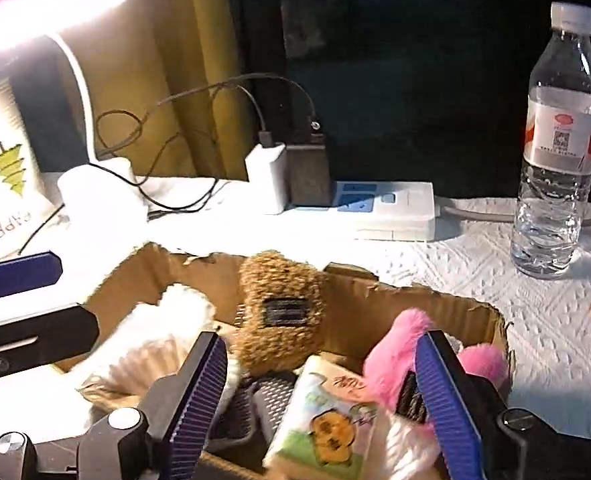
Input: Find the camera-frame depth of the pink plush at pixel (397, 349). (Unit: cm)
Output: About 19.3 centimeters.
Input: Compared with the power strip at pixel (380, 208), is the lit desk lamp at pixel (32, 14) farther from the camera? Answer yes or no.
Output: No.
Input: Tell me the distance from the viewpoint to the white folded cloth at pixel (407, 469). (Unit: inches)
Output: About 7.2 inches.
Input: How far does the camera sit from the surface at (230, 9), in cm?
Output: About 52.5 centimeters.
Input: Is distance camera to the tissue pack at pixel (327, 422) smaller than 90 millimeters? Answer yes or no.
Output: No.
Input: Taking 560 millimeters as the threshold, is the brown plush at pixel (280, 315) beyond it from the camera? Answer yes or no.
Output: No.
